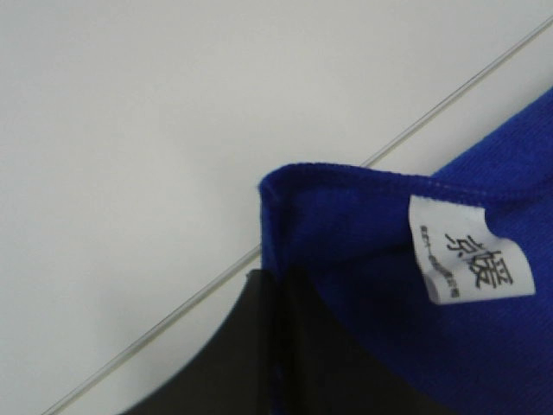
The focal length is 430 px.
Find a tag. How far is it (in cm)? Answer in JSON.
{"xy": [471, 251], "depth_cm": 15.6}
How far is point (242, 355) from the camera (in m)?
0.076
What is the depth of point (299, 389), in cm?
7.4
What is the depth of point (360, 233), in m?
0.163
